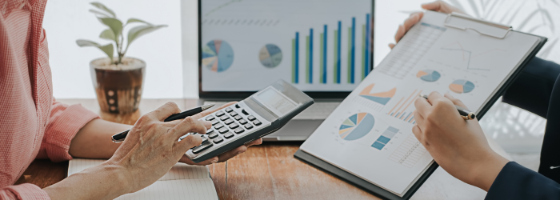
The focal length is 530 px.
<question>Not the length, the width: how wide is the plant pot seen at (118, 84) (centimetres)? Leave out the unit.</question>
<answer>9.8</answer>
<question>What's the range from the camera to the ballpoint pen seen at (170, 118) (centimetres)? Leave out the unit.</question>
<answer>64.3</answer>
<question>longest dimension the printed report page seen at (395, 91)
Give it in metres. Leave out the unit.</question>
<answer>0.302</answer>
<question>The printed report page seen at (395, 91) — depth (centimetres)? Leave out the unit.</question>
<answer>72.7</answer>
